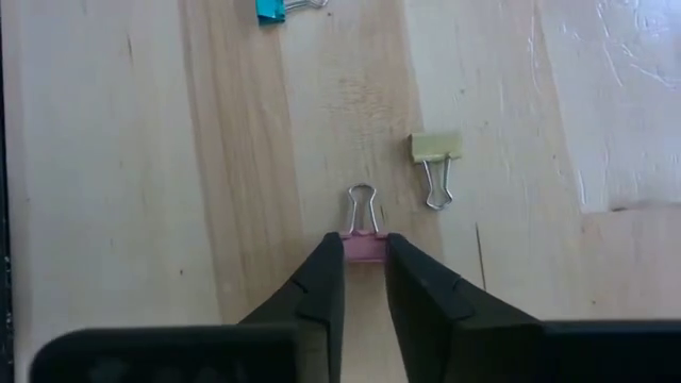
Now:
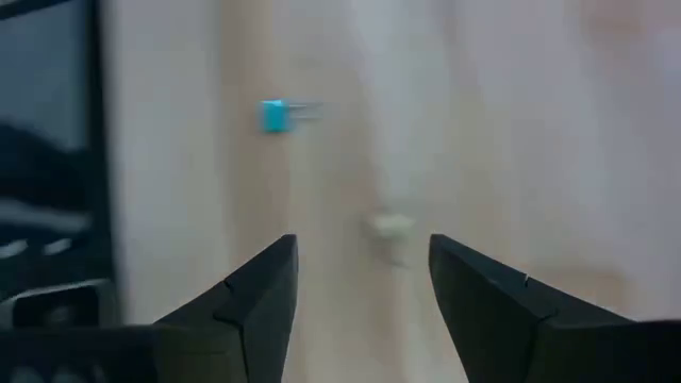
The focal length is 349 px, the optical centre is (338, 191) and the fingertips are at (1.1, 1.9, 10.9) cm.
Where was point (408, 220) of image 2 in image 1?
[459, 138]
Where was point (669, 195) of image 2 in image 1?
out of view
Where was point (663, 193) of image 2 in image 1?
out of view
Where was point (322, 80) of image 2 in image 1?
out of view
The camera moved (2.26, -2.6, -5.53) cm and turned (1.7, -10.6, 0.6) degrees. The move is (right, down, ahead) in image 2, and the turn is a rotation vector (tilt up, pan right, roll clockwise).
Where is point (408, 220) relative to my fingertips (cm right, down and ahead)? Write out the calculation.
Match in image 1: (459, 138)
Lens distortion: small
Without the rotation = (459, 138) rotated by (-1.7, 10.6, -0.6) degrees = (536, 143)
Shift in x = 536 - 408 = 128 px
Pixels from centre = 536 - 338 = 198 px
Depth = (focal length · move right - pixels from centre · move ahead) / shift = (349 · 2.26 - 198 · (-5.53)) / 128 = (788.74 - (-1094.94)) / 128 = 1883.68 / 128 = 14.7 cm
Right of the camera = (x - centre x) · depth / focal length = (408 - 338) · 14.7 / 349 = 2.9 cm
Down from the camera = (y - centre y) · depth / focal length = (220 - 191) · 14.7 / 349 = 1.2 cm
Offset = (right, down, depth) - fingertips = (2.9, 1.2, 14.7) - (1.1, 1.9, 10.9) = (1.8, -0.7, 3.8) cm
Would the fingertips close on that exact spot? no
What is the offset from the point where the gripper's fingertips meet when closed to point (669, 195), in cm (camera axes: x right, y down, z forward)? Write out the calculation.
Match in image 1: out of view, so can't triangulate
Estimated depth ≈ 13.2 cm
Right of the camera ≈ 12.7 cm
Down from the camera ≈ 0.1 cm
Offset = (right, down, depth) - fingertips = (12.7, 0.1, 13.2) - (1.1, 1.9, 10.9) = (11.6, -1.8, 2.3) cm
Would the fingertips close on that exact spot? no
